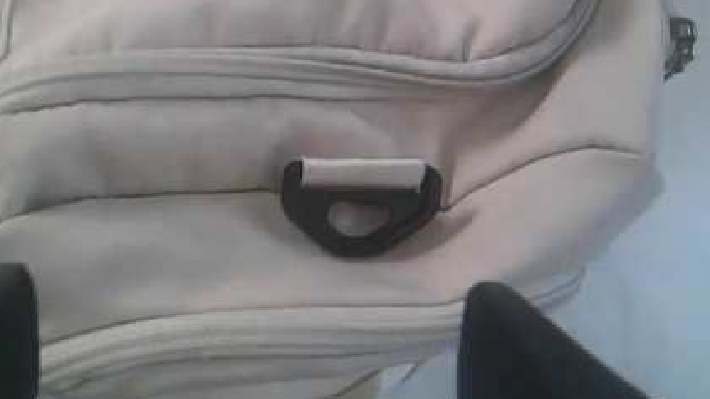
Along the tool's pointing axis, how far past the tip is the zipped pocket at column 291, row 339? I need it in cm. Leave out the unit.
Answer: 10.3
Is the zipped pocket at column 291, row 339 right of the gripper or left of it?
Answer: right
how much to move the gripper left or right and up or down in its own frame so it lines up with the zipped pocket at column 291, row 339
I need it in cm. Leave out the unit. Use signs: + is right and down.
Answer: 1.2, 7.4
